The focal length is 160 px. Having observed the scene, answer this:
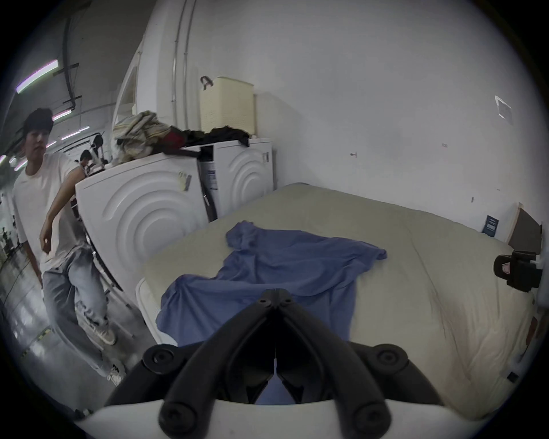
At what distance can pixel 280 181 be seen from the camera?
1405 mm

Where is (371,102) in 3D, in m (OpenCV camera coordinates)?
(0.628, -0.760, 0.747)

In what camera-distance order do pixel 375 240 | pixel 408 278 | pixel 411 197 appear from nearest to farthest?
pixel 408 278, pixel 375 240, pixel 411 197

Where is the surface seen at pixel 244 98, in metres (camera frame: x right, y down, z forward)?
(-0.236, -0.946, 1.021)

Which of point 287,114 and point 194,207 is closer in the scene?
point 194,207

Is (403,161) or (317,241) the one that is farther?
(403,161)

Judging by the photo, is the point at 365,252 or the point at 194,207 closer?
the point at 365,252

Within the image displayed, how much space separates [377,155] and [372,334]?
1.042 meters

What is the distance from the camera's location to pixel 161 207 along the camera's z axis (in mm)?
577

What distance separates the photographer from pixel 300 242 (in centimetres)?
53.7

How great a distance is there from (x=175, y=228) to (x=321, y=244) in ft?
2.040

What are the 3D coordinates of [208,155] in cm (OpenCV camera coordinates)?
(-34.0, -33.2, 75.5)

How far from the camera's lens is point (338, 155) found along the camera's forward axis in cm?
104.1

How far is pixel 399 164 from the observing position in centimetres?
82.1

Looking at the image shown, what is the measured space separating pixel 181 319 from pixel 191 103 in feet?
5.892

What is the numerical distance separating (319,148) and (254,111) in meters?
0.674

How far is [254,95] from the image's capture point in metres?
1.155

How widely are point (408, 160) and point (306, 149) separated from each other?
0.747m

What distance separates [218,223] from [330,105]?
3.454 feet

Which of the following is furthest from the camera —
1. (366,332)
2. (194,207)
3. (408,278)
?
(194,207)

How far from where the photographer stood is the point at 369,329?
0.257 m

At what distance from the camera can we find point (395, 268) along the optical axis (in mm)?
395

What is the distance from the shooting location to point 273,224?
0.655 meters
